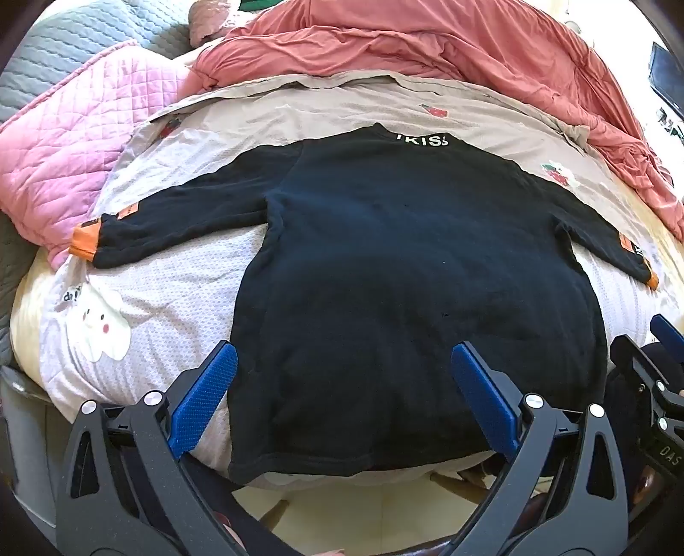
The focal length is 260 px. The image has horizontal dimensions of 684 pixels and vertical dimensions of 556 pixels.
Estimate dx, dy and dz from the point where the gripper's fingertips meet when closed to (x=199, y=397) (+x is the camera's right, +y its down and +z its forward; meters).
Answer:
(-0.050, 0.009, -0.055)

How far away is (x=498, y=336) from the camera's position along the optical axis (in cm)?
20.7

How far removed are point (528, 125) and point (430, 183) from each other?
1.598ft

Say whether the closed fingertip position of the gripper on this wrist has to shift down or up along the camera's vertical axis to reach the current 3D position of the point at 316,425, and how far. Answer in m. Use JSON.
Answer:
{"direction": "down", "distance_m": 0.079}

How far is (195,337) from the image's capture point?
0.208 metres

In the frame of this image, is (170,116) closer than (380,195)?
No

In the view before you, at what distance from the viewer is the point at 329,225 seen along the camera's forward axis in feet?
0.885

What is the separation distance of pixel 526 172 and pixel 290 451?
0.521m

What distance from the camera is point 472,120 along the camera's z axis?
445 millimetres

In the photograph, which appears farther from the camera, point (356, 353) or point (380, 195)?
point (380, 195)

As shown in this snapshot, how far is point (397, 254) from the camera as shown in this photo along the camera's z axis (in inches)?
9.84

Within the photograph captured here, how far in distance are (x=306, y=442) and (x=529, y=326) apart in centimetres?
23.0

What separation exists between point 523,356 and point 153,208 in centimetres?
48.2

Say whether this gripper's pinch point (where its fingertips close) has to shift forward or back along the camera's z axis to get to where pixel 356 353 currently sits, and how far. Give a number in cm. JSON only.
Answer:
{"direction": "forward", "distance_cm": 6.9}

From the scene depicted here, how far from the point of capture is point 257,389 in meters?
0.180

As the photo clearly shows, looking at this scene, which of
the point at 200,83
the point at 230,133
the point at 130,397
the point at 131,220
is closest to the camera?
the point at 130,397

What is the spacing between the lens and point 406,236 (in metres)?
0.265

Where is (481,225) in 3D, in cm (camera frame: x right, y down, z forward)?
(17.0, -5.8, 28.4)

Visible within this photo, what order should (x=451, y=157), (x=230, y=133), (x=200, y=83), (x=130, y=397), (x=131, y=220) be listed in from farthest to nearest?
(x=200, y=83), (x=230, y=133), (x=451, y=157), (x=131, y=220), (x=130, y=397)

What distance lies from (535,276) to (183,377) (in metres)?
0.323

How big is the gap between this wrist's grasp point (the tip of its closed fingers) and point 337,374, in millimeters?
74

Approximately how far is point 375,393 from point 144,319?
9.29 inches

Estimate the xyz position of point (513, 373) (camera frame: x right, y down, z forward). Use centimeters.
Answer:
(15.6, 9.0, 18.9)

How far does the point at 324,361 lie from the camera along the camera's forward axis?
0.640 ft

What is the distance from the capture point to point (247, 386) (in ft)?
0.590

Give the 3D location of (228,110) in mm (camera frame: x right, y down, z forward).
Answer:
(-237, -343, 441)
